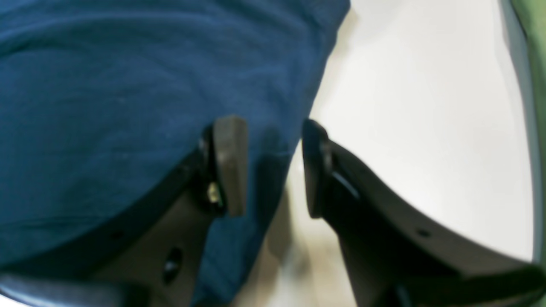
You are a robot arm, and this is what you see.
Q1. How far back from the lens is the surface at (122, 105) in centimeters? Answer in a sentence.
A1. From the lens, the surface at (122, 105) is about 15.2 cm away.

Q2. Tell me the distance between the camera and the surface at (135, 125). Report lengths in centimeters. Answer in a sentence.
A2. Relative to the camera, the surface at (135, 125) sits at a depth of 14.9 cm.

Q3. Ranking the surface at (400, 210) and the surface at (263, 24) by distance from the camera, which comes out farther? Answer in a sentence.
A3. Looking at the surface at (400, 210) and the surface at (263, 24), the one further back is the surface at (263, 24).

Q4. Work out how far the surface at (502, 151) is from the surface at (400, 210). Report lengths in centimeters. Answer in a sentence.
A4. The surface at (502, 151) and the surface at (400, 210) sit about 12.7 cm from each other.

Q5. Checking: how far is the surface at (372, 244) from my camera right now in centimeters? Answer in a sentence.
A5. The camera's distance to the surface at (372, 244) comes out to 6.5 cm.

Q6. Looking at this photo, what's the depth of the surface at (502, 151) in centimeters? Answer in a sentence.
A6. The depth of the surface at (502, 151) is 13.6 cm.

Q7. Depth reading at the surface at (210, 253) in centimeters? Answer in a sentence.
A7. The range from the camera to the surface at (210, 253) is 12.1 cm.

